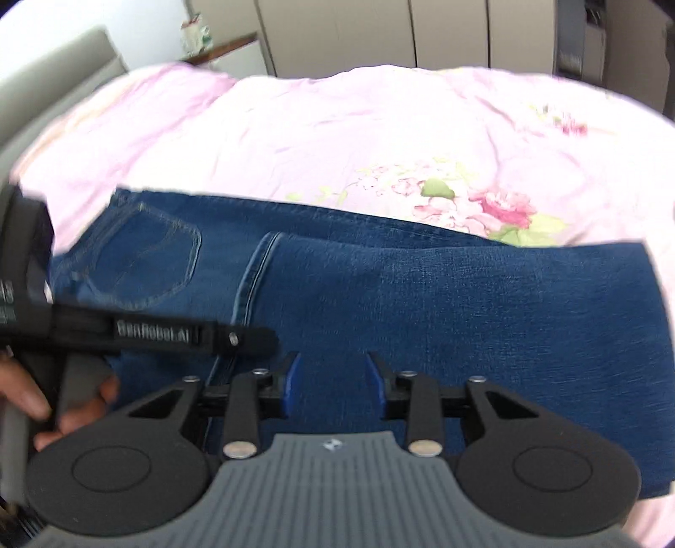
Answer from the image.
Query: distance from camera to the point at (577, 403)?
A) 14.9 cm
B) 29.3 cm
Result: A
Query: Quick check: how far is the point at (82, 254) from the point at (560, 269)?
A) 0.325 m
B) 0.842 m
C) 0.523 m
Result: C
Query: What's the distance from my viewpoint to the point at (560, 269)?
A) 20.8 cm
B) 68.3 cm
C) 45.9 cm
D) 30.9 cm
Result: A
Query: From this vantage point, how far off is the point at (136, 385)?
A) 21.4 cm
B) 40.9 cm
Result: A
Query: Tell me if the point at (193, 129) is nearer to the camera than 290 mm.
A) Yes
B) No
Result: B
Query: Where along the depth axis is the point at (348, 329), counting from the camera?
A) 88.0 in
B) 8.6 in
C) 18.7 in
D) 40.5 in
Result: B
